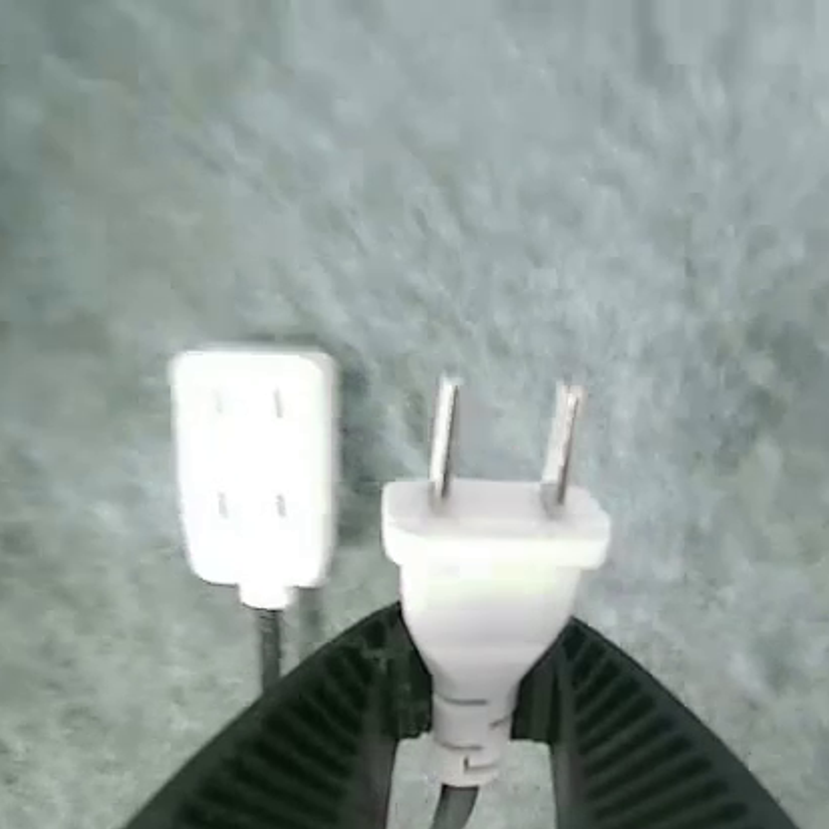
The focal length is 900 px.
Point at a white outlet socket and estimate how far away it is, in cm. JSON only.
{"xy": [255, 494], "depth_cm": 19.1}
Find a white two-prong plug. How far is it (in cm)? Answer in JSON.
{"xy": [490, 546], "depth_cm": 10.5}
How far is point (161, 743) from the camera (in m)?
0.233
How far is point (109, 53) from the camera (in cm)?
17.6
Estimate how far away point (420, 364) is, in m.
0.202
